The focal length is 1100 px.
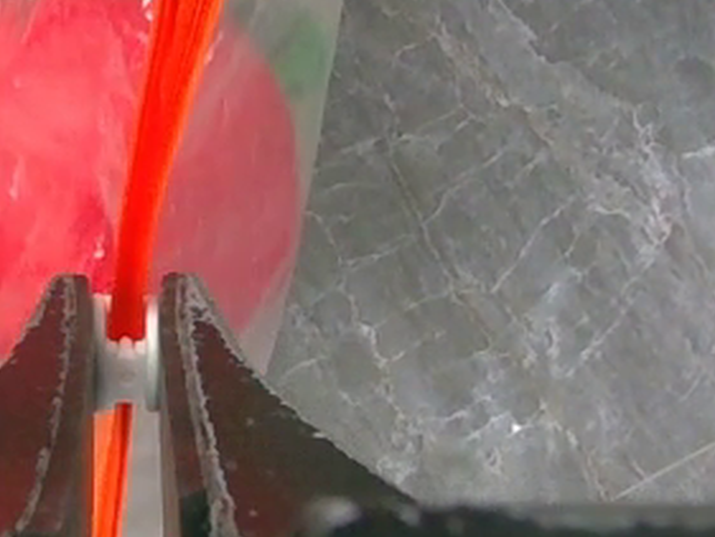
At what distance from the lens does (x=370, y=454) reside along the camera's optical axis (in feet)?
1.16

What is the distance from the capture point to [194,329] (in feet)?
0.38

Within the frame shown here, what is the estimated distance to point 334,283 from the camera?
354 mm

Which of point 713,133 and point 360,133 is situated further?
point 713,133

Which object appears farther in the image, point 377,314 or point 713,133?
point 713,133

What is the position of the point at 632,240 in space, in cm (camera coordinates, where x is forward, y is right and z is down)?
(38.0, 8.7, -1.0)

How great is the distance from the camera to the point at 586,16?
1.257ft

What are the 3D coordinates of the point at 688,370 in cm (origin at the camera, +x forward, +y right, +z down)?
(38.2, 10.3, 3.1)

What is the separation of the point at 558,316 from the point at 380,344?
0.06m

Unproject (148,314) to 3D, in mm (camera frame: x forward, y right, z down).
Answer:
(122, -23, 5)

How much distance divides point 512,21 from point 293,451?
30.9cm

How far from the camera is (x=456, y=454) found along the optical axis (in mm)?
360

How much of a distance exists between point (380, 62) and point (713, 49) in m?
0.12

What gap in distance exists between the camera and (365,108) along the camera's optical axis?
36.1 centimetres

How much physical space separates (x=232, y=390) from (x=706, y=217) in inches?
12.34

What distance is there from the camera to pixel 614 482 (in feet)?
1.22

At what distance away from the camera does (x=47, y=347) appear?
10.9 cm

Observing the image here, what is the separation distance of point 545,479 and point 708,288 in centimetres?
8.3

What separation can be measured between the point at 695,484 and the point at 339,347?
121 millimetres

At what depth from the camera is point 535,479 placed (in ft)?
1.20
